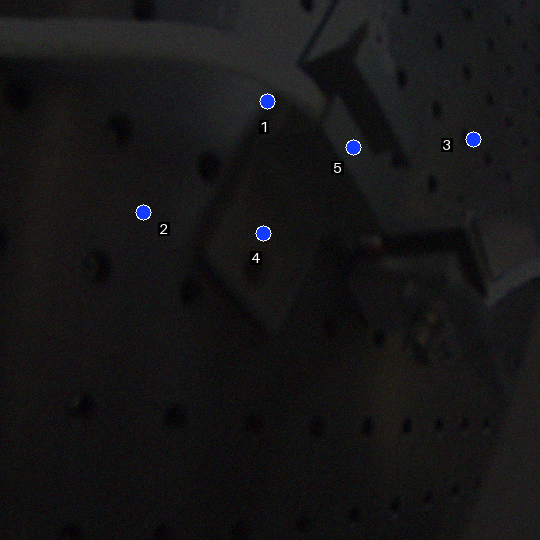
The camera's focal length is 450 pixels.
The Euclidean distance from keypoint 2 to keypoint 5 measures 0.052m.
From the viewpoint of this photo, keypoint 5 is 0.106m away.
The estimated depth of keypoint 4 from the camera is 0.121m.
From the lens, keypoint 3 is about 0.197m away.
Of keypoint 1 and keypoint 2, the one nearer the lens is keypoint 2.
